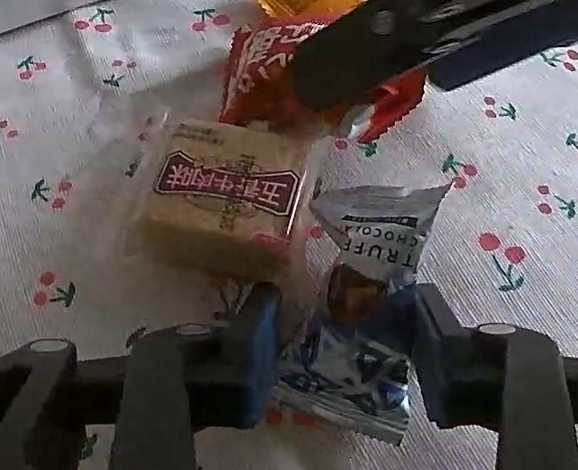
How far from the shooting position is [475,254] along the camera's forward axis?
176mm

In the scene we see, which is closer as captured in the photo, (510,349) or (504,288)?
(510,349)

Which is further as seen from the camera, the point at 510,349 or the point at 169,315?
the point at 169,315

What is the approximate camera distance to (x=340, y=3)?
0.695 feet

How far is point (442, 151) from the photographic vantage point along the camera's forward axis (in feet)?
0.647

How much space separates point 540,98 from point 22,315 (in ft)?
0.582

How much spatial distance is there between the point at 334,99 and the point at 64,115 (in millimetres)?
105

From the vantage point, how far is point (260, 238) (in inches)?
6.10

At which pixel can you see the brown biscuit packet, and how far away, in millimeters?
(226,200), 162 millimeters

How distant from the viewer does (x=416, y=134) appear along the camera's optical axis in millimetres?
201

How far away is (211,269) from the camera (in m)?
0.168

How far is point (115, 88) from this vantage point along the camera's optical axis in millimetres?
206

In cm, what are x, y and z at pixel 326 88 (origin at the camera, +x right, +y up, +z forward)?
(0.8, 3.0, 13.3)

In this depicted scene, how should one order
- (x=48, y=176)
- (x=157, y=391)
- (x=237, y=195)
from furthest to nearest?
(x=48, y=176) > (x=237, y=195) > (x=157, y=391)

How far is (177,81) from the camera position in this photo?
0.209 m

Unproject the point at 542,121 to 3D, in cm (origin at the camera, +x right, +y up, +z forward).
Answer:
(8.4, 3.6, 20.7)

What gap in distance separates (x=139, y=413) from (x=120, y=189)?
0.115 m

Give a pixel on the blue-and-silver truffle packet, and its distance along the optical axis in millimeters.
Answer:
(364, 302), 133 millimeters

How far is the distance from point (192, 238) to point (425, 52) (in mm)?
72
